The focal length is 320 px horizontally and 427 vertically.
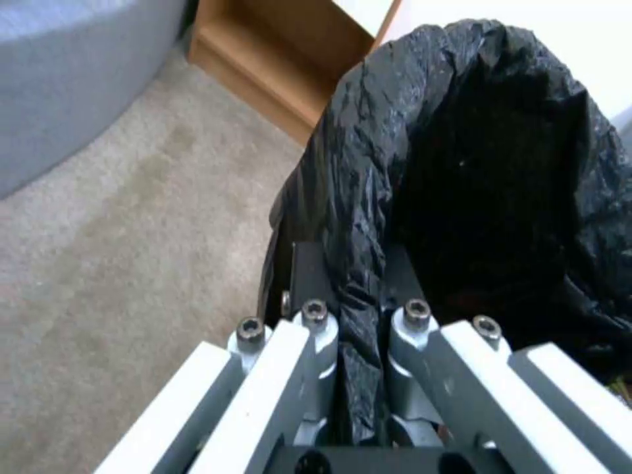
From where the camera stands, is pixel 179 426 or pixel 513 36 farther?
pixel 513 36

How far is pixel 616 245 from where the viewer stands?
0.182m

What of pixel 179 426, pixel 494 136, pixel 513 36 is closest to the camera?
pixel 179 426

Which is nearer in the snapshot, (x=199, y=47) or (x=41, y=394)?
(x=41, y=394)

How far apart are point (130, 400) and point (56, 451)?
0.072 meters

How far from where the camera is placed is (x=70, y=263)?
0.417 m

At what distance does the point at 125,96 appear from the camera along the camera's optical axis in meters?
0.576

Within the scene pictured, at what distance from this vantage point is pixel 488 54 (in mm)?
148

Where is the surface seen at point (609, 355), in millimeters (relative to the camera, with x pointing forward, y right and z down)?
(191, 174, 53)

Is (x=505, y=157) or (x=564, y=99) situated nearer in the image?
(x=564, y=99)

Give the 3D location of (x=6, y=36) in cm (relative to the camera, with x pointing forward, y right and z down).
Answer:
(33.1, -32.2, -15.5)

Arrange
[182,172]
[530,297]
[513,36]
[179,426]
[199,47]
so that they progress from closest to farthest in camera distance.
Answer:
[179,426] < [513,36] < [530,297] < [182,172] < [199,47]

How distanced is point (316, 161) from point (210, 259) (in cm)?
45.3

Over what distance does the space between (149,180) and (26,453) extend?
333mm

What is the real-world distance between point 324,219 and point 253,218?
21.33 inches

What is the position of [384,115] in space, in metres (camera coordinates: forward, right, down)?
(0.110, 0.023, -0.031)

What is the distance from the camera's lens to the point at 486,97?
0.529 feet

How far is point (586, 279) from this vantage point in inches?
7.64

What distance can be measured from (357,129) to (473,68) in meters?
0.075

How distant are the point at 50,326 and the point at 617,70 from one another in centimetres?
141.9

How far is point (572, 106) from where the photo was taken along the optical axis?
6.60 inches

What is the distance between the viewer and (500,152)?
0.604 ft

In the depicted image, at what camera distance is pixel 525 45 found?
0.151m
